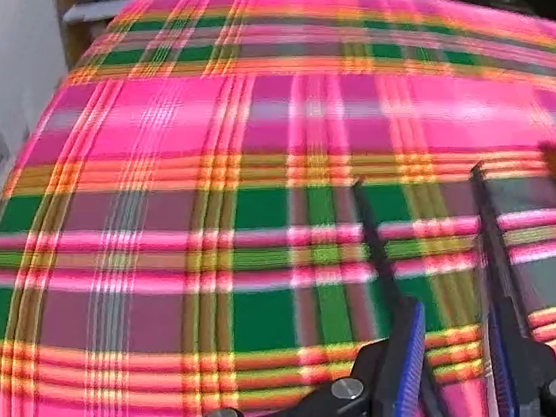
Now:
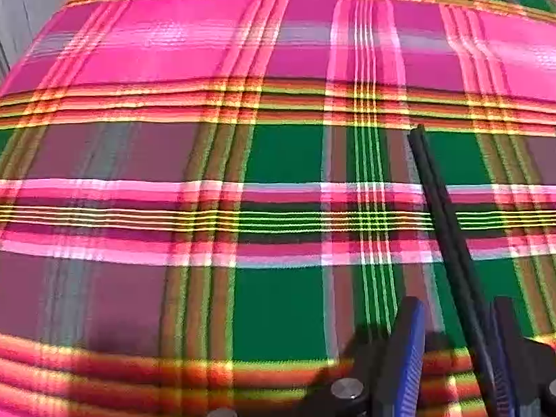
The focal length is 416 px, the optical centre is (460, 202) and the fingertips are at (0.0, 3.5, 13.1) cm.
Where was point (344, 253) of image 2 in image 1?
[307, 278]
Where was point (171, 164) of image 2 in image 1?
[179, 220]
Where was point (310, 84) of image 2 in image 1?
[276, 152]
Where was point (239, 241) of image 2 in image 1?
[233, 274]
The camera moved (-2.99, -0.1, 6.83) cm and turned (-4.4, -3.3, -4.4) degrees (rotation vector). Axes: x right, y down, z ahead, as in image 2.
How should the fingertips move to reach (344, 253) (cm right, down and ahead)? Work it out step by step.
Same point in image 1: (307, 278)
Lens distortion: too large to triangulate
Estimated depth ≈ 15.8 cm
Right of the camera = (x - centre x) * depth / focal length = (344 - 460) * 15.8 / 416 = -4.4 cm
Down from the camera = (y - centre y) * depth / focal length = (253 - 202) * 15.8 / 416 = 1.9 cm
Offset = (right, down, depth) - fingertips = (-4.4, 1.9, 15.8) - (0.0, 3.5, 13.1) = (-4.4, -1.6, 2.7) cm
Would closing now pinch that exact spot? no
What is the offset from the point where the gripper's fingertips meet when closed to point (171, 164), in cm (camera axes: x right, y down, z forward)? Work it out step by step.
Same point in image 1: (179, 220)
Lens distortion: too large to triangulate
Estimated depth ≈ 15.3 cm
Right of the camera ≈ -12.9 cm
Down from the camera ≈ -1.7 cm
Offset = (right, down, depth) - fingertips = (-12.9, -1.7, 15.3) - (0.0, 3.5, 13.1) = (-12.9, -5.2, 2.2) cm
Would closing now pinch that exact spot? no
